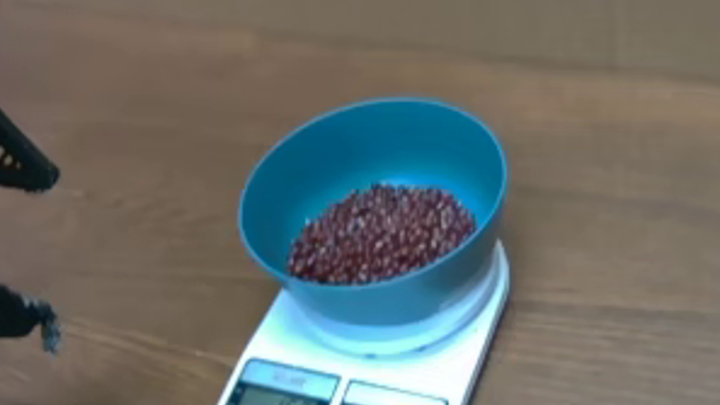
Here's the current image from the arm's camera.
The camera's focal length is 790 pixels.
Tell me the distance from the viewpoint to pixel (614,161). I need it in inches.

about 24.0 in

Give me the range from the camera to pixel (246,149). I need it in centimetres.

about 72.9 cm

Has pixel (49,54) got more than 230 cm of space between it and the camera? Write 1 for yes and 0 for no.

0

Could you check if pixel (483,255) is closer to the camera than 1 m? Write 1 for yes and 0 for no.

1

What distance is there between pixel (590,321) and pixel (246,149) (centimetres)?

about 35.6 cm

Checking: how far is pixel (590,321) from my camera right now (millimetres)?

about 504 mm

